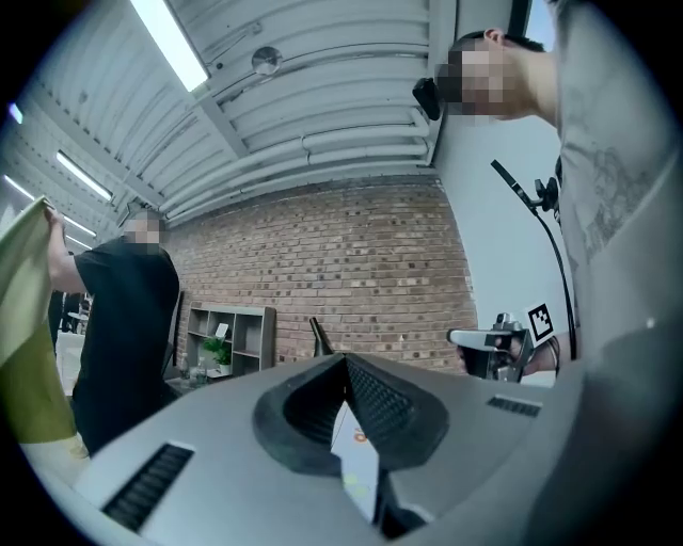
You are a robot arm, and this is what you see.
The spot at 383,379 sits three inches from the camera.
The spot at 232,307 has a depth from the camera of forty-seven inches.
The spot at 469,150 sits thirty inches from the camera.
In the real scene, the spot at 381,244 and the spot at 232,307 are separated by fifty-two inches, point to point.
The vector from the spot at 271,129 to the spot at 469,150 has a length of sixty-seven inches.
